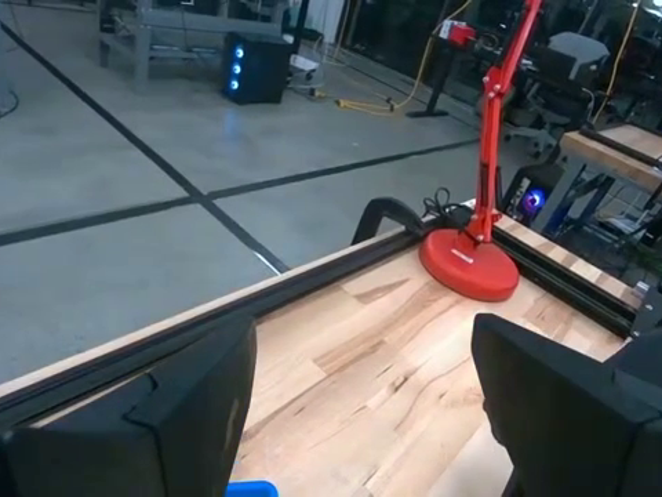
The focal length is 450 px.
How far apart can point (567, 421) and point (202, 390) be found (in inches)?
2.33

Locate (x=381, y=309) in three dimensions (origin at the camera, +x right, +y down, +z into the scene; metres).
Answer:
(0.060, 0.074, 0.537)

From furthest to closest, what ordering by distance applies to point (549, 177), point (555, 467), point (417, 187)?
point (417, 187) > point (549, 177) > point (555, 467)

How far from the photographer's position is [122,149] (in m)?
2.446

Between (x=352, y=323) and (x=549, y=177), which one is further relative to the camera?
(x=549, y=177)

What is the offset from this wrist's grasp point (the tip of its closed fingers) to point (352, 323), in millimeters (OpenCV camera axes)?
(14, 64, 392)

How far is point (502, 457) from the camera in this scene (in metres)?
0.405

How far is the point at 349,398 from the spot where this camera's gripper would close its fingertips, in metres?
0.329

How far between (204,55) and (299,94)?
2.929 feet

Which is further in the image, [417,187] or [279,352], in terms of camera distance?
[417,187]

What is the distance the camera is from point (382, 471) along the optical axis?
0.363 meters

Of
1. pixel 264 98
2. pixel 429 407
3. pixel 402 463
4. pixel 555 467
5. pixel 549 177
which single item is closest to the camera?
pixel 555 467

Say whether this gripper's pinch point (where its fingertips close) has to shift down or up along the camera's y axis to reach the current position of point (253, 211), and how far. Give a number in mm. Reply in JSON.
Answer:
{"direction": "up", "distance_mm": 206}

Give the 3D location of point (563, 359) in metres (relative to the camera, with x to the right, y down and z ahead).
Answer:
(0.041, 0.020, 0.078)

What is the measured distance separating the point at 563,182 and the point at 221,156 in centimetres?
185.8

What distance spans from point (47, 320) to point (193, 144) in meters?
1.596

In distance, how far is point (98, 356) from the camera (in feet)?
1.191

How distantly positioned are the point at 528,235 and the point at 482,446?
517 millimetres

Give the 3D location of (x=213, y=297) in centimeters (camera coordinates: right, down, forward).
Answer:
(-44.8, 18.7, 169.5)

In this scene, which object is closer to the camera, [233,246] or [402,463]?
[402,463]

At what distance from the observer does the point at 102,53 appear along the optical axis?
12.052ft

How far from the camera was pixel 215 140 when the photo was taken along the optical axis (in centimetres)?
288.3

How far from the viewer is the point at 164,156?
2.521 meters

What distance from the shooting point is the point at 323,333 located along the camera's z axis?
477 mm

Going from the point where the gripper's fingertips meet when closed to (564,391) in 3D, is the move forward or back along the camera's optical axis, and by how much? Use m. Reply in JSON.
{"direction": "back", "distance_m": 0.037}

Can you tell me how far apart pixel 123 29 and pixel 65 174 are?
2.061m

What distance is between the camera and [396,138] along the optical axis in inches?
152.16
